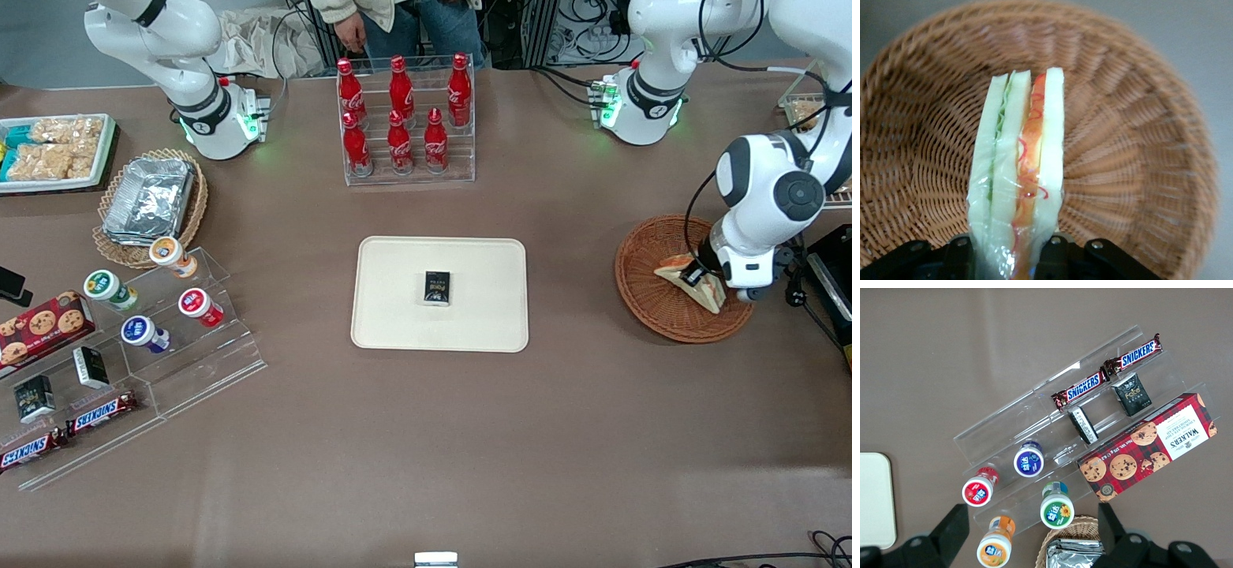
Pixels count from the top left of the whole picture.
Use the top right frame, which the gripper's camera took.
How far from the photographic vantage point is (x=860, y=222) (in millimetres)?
209

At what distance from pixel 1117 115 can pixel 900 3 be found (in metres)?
0.215

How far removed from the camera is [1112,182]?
221 mm

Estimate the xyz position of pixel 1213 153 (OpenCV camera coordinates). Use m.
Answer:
(0.115, 0.009, 0.171)

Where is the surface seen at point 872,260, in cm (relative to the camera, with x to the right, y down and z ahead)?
(-14.8, 10.2, 21.2)

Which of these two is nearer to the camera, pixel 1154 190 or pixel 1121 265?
pixel 1121 265

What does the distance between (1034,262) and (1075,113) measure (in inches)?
5.22

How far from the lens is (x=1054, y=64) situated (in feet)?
0.674

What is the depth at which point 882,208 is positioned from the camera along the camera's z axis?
221 millimetres

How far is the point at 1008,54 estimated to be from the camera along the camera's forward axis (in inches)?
7.93

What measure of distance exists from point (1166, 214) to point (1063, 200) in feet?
0.283

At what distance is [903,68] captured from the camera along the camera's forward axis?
0.604 feet

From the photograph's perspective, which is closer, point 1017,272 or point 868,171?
point 1017,272

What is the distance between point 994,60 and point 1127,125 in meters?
0.125

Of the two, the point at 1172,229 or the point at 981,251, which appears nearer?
the point at 981,251

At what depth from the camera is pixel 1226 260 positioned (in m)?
0.246

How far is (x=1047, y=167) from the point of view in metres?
0.122
